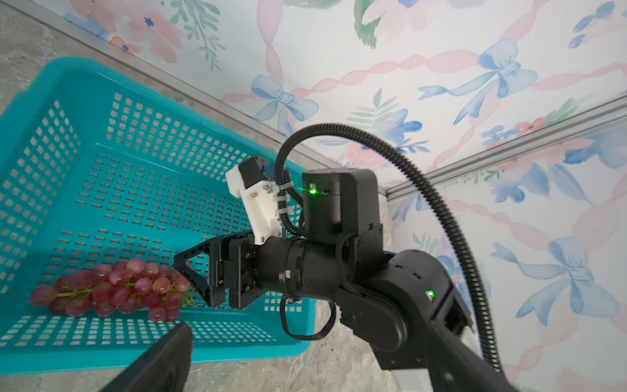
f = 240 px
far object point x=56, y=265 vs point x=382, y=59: point x=382, y=59
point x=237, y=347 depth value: 27 cm
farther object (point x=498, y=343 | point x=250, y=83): point x=498, y=343
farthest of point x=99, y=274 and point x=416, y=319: point x=99, y=274
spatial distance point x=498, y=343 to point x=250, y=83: 74 cm
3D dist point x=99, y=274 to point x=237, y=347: 17 cm
